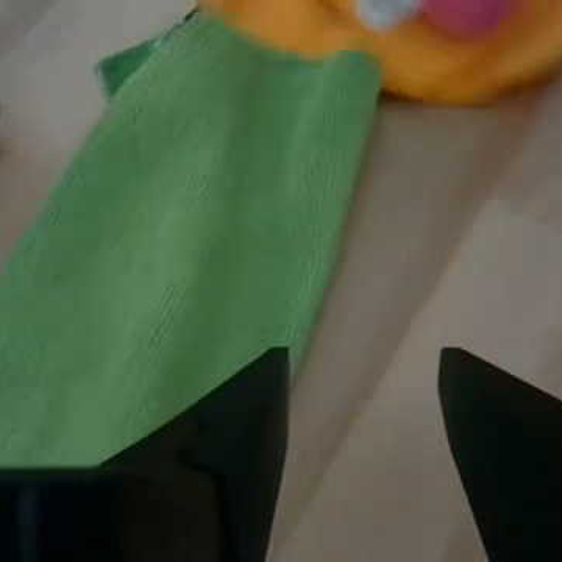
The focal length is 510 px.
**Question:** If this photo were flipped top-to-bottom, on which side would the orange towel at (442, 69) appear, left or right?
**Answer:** Right.

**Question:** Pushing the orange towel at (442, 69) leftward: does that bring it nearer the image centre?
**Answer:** Yes.

